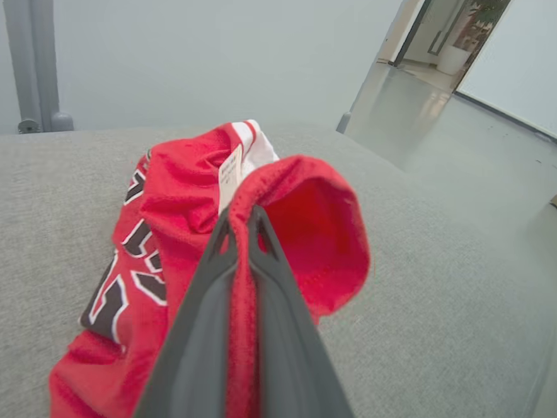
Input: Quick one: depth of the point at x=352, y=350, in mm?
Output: 239
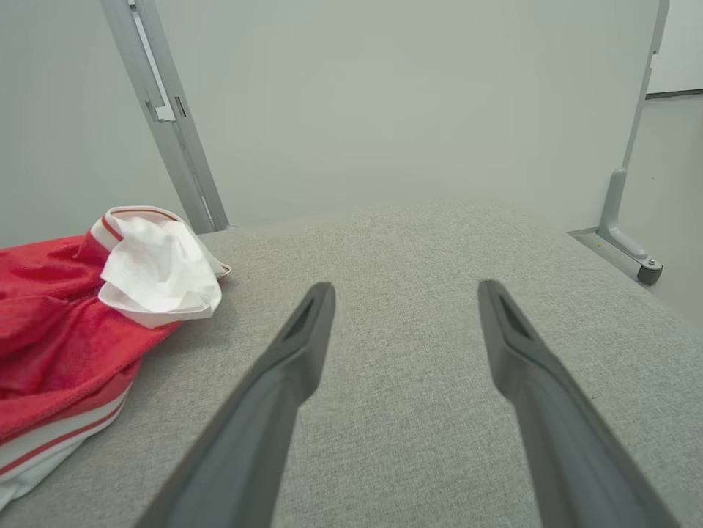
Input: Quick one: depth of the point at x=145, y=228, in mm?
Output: 283
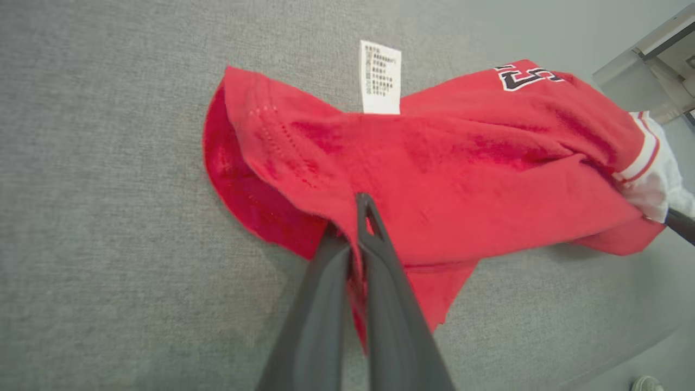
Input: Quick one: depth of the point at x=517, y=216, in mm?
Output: 154
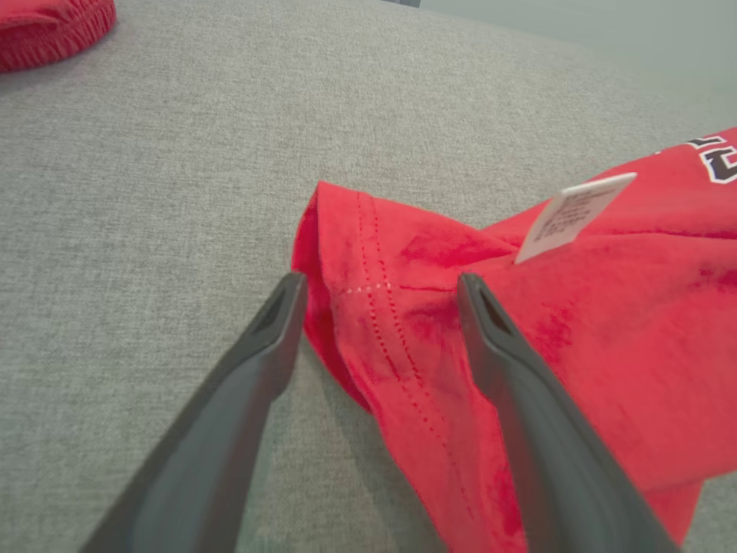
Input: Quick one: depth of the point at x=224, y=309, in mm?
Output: 130
